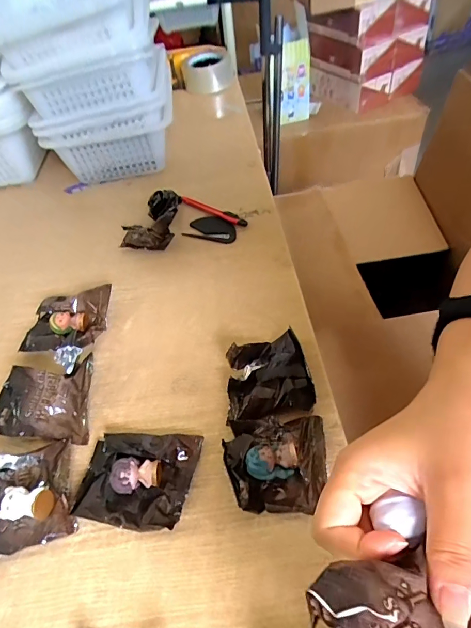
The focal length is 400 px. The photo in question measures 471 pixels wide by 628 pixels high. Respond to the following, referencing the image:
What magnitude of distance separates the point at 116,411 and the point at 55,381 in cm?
6.4

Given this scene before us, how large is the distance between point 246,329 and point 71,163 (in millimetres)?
403

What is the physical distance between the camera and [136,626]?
0.27 meters

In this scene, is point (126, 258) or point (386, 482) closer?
point (386, 482)

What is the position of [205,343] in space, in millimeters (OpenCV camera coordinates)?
(-31, 31, 414)

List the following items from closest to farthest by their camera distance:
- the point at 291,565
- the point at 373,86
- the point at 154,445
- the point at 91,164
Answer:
the point at 291,565
the point at 154,445
the point at 91,164
the point at 373,86

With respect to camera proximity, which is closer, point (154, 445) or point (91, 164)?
point (154, 445)

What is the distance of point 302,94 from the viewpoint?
3.852 feet

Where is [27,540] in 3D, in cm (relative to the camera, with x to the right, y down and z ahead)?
(-15.7, 17.1, 29.9)

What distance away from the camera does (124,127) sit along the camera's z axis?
0.57 m

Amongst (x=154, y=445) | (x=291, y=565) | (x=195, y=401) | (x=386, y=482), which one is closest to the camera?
(x=386, y=482)

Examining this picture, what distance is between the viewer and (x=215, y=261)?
1.648 ft

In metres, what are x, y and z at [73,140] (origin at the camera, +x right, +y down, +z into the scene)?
(-0.235, -0.251, 0.573)

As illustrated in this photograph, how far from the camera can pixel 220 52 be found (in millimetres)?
854

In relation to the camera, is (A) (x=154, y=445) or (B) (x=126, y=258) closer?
(A) (x=154, y=445)

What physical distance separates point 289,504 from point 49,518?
186 millimetres

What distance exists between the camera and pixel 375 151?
1212mm

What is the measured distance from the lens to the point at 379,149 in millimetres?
1207

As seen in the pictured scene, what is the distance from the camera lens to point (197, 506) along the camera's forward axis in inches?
12.35

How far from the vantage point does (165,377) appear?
1.296 feet

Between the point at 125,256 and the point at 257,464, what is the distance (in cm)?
33.0

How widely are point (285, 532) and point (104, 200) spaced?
0.54 meters

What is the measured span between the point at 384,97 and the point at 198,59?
593 mm
